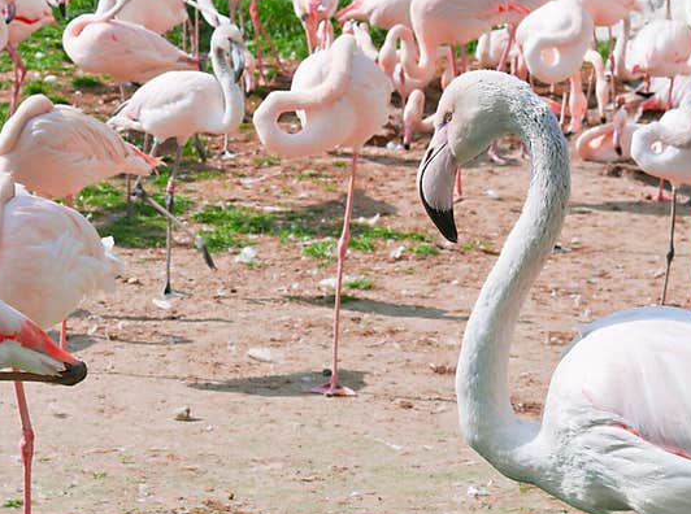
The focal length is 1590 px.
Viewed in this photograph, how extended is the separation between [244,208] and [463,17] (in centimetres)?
182

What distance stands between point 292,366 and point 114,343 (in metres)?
0.85

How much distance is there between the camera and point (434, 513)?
17.2ft

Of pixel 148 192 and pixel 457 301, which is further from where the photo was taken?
pixel 148 192

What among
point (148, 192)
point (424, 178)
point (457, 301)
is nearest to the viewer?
point (424, 178)

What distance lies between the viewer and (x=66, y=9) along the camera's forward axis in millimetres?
11517

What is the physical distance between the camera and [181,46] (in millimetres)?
12370

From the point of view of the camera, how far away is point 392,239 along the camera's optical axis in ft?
29.4

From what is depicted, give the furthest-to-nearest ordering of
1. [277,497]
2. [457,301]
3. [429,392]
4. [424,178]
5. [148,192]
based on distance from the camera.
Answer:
1. [148,192]
2. [457,301]
3. [429,392]
4. [277,497]
5. [424,178]

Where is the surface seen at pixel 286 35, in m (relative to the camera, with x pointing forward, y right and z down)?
(12.93, -0.48, -1.81)

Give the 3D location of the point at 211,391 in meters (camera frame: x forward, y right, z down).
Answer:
(6.54, -0.55, 0.56)

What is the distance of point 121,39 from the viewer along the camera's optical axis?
944 centimetres

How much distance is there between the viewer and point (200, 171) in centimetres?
1018

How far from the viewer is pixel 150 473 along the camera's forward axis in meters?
5.56

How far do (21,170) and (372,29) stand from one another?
619 centimetres

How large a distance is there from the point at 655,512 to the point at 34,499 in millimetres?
2413

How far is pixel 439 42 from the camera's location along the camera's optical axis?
9962 mm

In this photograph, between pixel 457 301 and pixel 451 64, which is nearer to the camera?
pixel 457 301

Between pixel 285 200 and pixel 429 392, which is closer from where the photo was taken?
pixel 429 392

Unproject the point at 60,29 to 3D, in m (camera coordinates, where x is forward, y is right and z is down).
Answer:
(12.66, -2.29, -1.83)

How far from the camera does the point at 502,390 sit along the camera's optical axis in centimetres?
367

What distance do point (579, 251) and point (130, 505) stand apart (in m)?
4.33

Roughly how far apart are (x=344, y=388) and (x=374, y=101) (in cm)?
144
